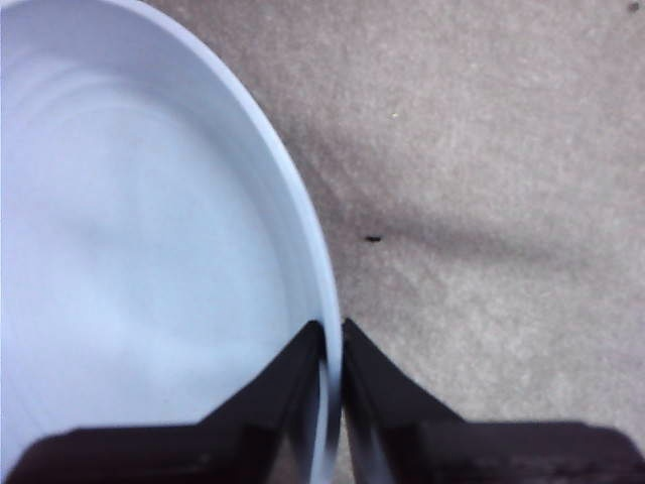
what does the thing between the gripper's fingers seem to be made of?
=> it looks like smooth plastic, though it could be a glazed ceramic.
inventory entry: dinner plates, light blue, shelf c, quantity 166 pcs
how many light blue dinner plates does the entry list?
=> 166 pcs
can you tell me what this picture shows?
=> a close-up of a dark two-fingered gripper around the rim of a pale bluish-white round dish, over a greyish-brown surface with a few dark specks.
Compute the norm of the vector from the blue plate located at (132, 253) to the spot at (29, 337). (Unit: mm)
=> 52 mm
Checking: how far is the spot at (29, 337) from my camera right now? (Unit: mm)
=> 172 mm
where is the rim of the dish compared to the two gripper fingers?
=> between the two fingers
